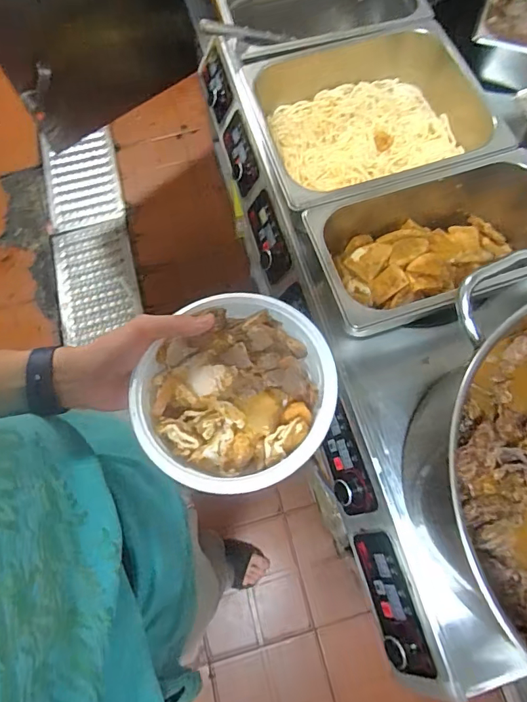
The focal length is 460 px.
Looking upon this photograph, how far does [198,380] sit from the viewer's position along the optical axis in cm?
40.0

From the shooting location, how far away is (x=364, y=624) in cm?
130.8

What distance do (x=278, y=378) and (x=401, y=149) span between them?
48.1cm

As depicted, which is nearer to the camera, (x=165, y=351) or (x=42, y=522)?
(x=42, y=522)

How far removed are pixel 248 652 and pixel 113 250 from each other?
1.36 meters

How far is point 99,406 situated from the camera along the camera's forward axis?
0.41 m

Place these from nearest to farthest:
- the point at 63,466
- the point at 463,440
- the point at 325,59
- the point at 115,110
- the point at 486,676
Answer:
the point at 63,466, the point at 463,440, the point at 486,676, the point at 325,59, the point at 115,110

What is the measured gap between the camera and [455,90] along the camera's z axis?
68.2 cm

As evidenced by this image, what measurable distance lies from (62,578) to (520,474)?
1.400 ft

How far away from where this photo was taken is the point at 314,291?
0.71 metres

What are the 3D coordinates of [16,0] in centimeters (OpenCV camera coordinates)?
(-87.7, -124.6, 147.3)

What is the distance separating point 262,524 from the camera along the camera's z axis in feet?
4.63

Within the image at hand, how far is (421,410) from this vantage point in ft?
2.14

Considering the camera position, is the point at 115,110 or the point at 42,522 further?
the point at 115,110

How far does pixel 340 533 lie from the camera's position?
3.878 feet

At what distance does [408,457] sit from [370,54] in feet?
1.95

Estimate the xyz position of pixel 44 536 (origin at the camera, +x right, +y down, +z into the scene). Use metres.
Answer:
(-0.142, 0.118, 0.313)

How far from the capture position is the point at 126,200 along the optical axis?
182.6cm

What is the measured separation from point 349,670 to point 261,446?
117.9 centimetres

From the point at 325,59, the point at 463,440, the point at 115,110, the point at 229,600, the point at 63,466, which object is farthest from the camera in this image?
the point at 115,110

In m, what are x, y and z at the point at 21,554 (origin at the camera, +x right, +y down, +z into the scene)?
(-0.139, 0.115, 0.279)

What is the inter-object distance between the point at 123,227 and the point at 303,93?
121.3 cm

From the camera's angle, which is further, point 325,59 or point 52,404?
point 325,59
